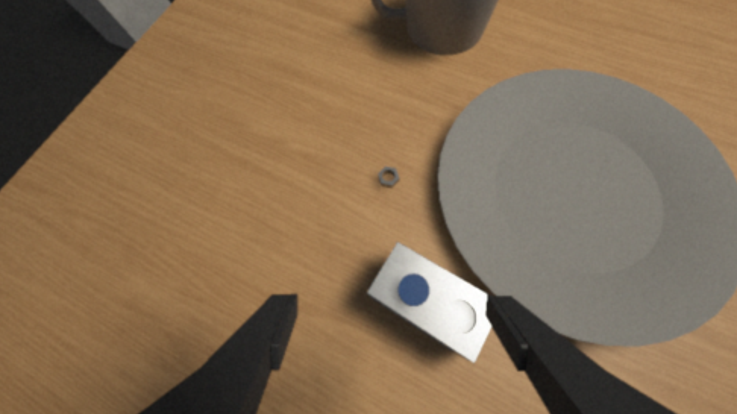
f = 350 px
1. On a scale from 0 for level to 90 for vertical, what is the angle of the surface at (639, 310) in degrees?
14
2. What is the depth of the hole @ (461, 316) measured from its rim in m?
0.006
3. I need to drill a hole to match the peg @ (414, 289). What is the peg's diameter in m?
0.019
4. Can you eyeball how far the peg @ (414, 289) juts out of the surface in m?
0.006
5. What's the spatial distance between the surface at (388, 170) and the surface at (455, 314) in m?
0.128
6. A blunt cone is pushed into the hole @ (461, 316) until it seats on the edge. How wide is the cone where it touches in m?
0.019
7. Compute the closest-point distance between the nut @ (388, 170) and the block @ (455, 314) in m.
0.056
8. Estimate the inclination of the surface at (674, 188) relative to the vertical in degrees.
71
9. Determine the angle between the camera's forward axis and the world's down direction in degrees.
18
